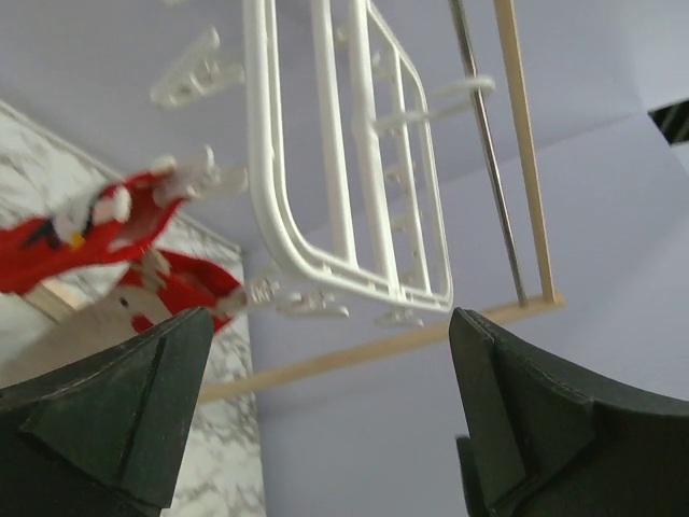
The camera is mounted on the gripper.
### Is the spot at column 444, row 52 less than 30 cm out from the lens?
Nope.

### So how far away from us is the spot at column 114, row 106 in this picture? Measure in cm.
I'd estimate 60.7 cm.

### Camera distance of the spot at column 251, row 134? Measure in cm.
20.8 cm.

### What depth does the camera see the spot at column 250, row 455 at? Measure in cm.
I'd estimate 83.0 cm.

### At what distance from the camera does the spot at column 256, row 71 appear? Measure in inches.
Maybe 8.5 in.

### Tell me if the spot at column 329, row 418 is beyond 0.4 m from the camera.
Yep.

